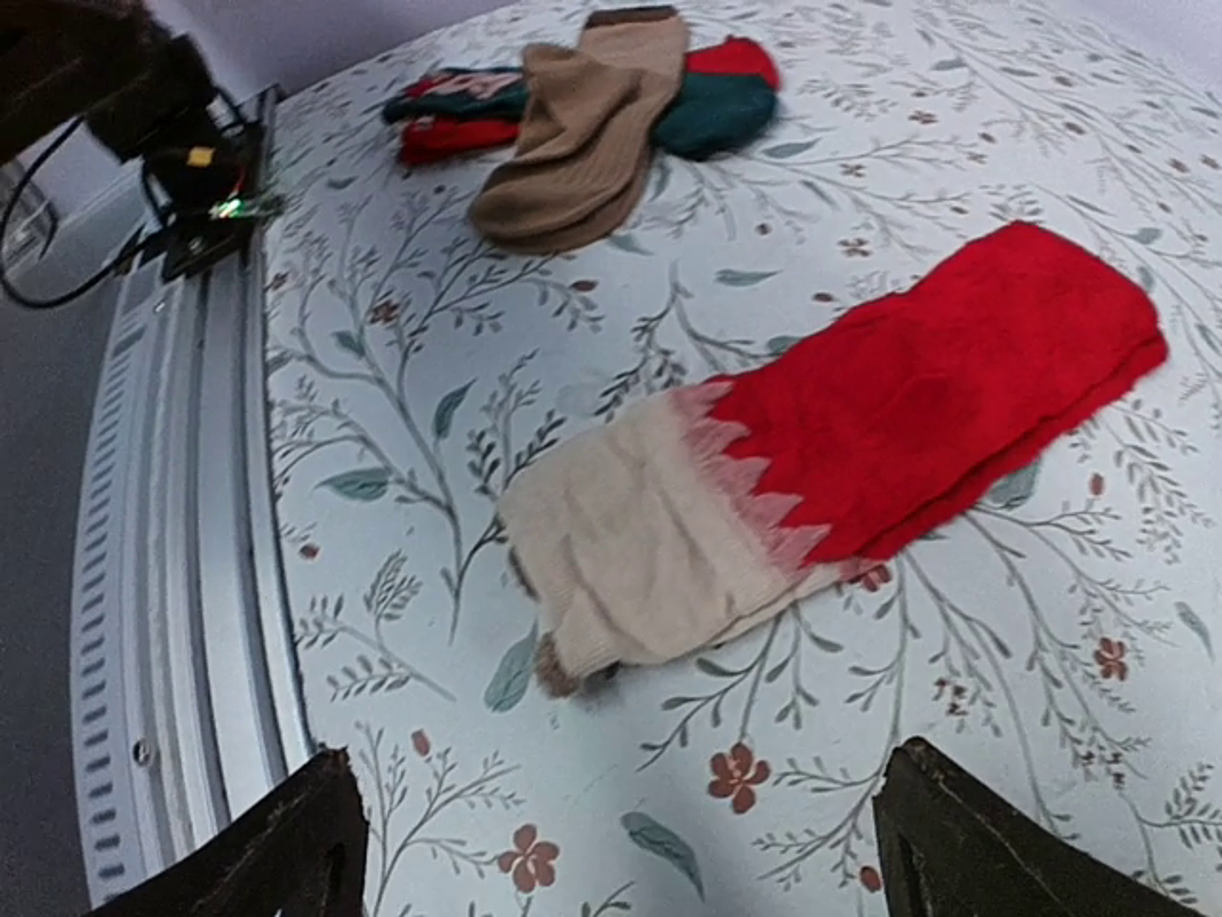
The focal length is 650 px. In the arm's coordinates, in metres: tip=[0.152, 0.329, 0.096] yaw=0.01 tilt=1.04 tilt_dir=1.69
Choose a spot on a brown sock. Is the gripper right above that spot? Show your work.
Brown sock: at (569, 186)
Spot straight below the gripper: (675, 806)
Error right in the image ≈ -0.029 m
Error up in the image ≈ 0.252 m
Image right, in the arm's axes = (cos(yaw), sin(yaw)) = (cos(0.01), sin(0.01)) = (1.000, 0.010)
Image up, in the arm's axes = (-sin(yaw), cos(yaw)) = (-0.010, 1.000)
Move = error right * image right + error up * image up = -0.029 * (1.000, 0.010) + 0.252 * (-0.010, 1.000) = (-0.032, 0.252) m
New position = tip + move = (0.152, 0.329) + (-0.032, 0.252) = (0.120, 0.581) m
Distance to move = sqrt((-0.032)^2 + 0.252^2) = 0.254 m
Lined up (within 0.02 m)? 0.254 >= 0.02, so no
